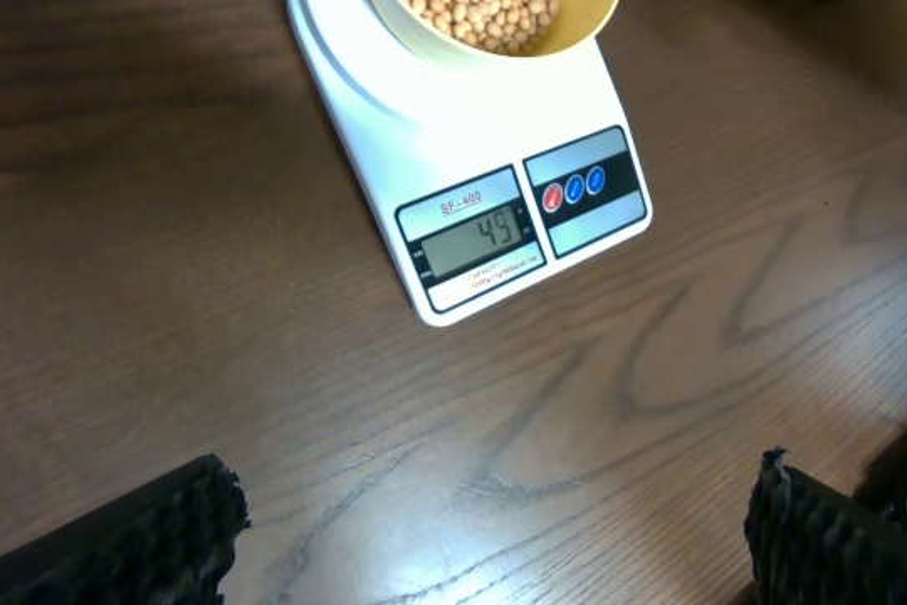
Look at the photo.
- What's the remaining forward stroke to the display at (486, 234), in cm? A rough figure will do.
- 19 centimetres along the approach axis.
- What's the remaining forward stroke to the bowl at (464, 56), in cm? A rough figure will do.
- 16 centimetres along the approach axis.
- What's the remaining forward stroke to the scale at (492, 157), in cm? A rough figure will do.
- 21 centimetres along the approach axis.
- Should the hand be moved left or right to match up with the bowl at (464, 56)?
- My answer: left.
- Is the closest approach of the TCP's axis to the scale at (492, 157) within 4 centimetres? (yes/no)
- Yes.
